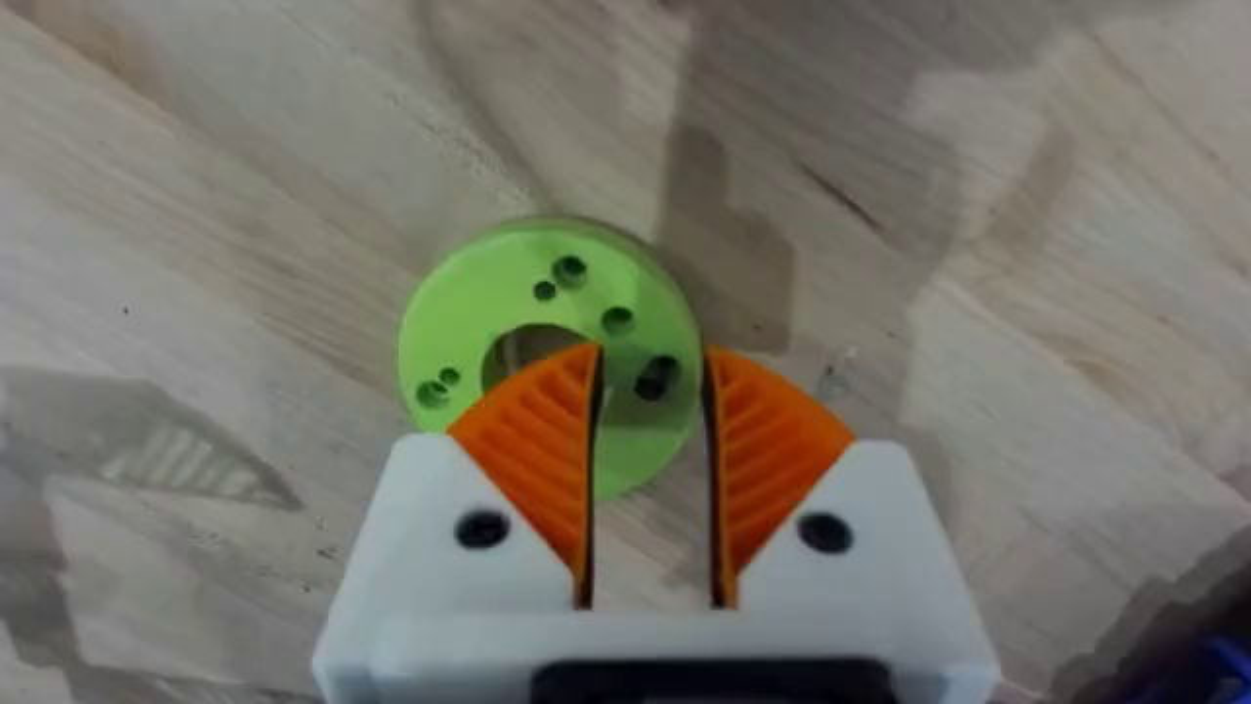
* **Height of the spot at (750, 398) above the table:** 0.092 m.
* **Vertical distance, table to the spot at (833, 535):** 0.125 m.
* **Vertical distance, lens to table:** 0.201 m.
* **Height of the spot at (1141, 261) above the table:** 0.000 m.
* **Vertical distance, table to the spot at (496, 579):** 0.137 m.
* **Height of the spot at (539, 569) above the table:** 0.135 m.
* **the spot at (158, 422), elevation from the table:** 0.000 m.
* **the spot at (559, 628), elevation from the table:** 0.144 m.
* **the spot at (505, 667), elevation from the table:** 0.149 m.
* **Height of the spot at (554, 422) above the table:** 0.103 m.
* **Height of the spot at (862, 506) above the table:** 0.120 m.
